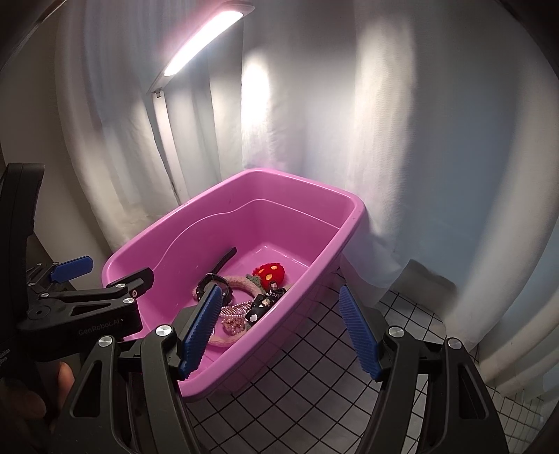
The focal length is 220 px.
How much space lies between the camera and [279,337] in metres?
0.27

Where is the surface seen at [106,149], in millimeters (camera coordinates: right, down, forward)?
(-445, -226, 378)

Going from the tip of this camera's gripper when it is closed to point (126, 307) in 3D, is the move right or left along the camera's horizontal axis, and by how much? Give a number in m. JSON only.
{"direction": "left", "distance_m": 0.088}

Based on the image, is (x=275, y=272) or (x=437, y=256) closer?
(x=437, y=256)

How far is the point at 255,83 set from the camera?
0.30m

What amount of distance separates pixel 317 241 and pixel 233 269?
19.2 centimetres

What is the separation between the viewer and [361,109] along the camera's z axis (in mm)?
234

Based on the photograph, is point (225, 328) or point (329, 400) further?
point (225, 328)

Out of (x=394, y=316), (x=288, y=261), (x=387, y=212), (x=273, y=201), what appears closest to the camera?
(x=387, y=212)

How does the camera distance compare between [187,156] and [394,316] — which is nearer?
[394,316]

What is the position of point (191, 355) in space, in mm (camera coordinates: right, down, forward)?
(-36, 47, 71)

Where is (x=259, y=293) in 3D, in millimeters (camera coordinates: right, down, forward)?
(-38, 102, 384)

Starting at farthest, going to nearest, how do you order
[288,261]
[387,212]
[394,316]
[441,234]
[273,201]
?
[288,261] > [273,201] > [394,316] > [441,234] > [387,212]

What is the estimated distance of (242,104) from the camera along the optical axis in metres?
0.35

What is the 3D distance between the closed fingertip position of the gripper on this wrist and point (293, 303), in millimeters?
68

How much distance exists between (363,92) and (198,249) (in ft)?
1.23

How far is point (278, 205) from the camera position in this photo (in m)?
0.43

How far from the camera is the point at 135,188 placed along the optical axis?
48.8 centimetres

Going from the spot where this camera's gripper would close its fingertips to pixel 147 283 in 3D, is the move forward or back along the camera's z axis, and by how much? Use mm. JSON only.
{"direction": "forward", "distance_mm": 24}

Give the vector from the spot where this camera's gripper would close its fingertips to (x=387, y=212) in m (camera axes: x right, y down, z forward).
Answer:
(0.138, -0.069, 0.125)

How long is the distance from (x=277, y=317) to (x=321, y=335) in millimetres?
207

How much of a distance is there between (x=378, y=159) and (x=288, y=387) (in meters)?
0.35

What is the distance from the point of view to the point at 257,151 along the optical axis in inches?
15.55

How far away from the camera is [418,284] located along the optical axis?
1.151 feet

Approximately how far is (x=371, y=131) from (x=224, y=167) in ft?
1.34

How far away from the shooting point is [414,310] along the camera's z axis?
35.6 cm

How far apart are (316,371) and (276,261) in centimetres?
25.2
